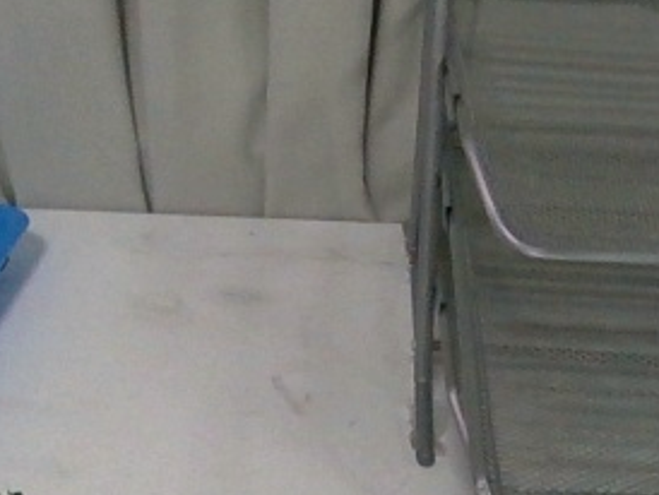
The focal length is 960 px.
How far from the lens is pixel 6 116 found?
0.694 meters

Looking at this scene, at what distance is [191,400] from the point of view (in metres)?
0.539

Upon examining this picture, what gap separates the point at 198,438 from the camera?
1.670 ft

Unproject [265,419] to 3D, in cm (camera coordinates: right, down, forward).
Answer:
(-3.5, 9.5, 52.5)

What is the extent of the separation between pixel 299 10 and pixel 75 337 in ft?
0.849

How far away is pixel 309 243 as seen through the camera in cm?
70.5

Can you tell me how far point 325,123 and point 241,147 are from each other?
0.219ft

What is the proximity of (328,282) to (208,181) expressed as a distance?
0.134 metres

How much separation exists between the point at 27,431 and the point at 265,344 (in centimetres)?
15.1

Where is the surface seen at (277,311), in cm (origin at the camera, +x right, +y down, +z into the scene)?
(-3.3, 4.2, 62.3)

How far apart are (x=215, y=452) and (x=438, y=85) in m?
0.223

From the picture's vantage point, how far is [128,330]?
23.59 inches

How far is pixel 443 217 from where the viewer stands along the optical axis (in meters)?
0.484

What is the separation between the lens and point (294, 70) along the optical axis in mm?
670

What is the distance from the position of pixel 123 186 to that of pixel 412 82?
0.229 metres

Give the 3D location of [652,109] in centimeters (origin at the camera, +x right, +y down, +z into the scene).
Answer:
(22.8, -9.7, 68.5)

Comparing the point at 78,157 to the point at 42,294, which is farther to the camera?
the point at 78,157

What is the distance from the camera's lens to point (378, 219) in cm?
73.9

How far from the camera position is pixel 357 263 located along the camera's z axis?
2.235ft
